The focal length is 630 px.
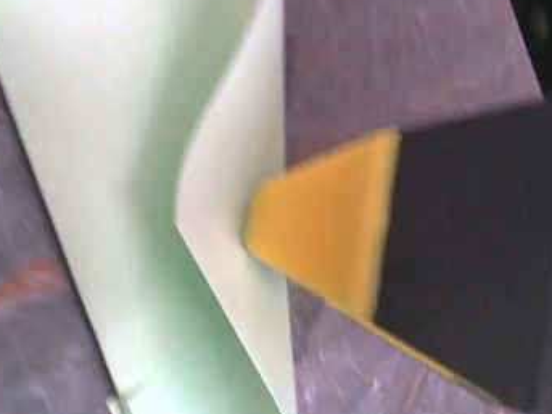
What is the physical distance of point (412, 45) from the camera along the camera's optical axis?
0.760 ft

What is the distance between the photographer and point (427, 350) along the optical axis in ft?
0.368

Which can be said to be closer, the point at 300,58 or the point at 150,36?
the point at 150,36

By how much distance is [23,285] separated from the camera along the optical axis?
4.58 inches

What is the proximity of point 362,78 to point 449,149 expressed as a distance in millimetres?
94

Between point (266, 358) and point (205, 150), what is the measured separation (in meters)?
0.059

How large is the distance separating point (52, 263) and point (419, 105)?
15.5cm

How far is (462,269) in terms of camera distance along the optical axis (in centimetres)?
11.3

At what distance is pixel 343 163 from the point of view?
12.4cm

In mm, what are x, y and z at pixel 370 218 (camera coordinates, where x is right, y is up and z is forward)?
(17, -2, 117)

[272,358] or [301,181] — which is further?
[272,358]

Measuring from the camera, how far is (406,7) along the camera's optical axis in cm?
22.8

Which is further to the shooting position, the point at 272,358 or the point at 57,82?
the point at 272,358

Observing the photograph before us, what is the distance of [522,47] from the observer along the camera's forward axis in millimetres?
313

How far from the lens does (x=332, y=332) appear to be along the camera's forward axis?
0.191 meters

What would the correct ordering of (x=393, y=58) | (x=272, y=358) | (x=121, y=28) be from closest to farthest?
(x=121, y=28) → (x=272, y=358) → (x=393, y=58)

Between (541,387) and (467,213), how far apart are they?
32mm

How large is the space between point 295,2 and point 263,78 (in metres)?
0.045

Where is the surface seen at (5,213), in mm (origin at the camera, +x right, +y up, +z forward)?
(-50, -1, 114)

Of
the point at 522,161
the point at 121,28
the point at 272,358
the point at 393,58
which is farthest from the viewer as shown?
the point at 393,58

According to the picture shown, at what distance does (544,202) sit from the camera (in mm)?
112

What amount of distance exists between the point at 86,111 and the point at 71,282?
3.5 centimetres

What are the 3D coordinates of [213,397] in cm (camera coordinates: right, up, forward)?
(-1.5, -4.6, 15.0)
